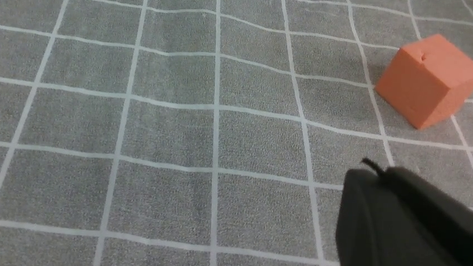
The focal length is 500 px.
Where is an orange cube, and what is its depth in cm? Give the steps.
Position in the image: (432, 77)
Opposite edges: (400, 113), (456, 47)
Size in the image = √((456 − 400)² + (113 − 47)²) = 87 px
True size ≈ 4.7 cm
Distance from the camera = focal length × true size ÷ size in the image = 500 × 4.7 ÷ 87 = 27.0 cm
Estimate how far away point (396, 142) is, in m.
0.271
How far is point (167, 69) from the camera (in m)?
0.279
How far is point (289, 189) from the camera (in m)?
0.237
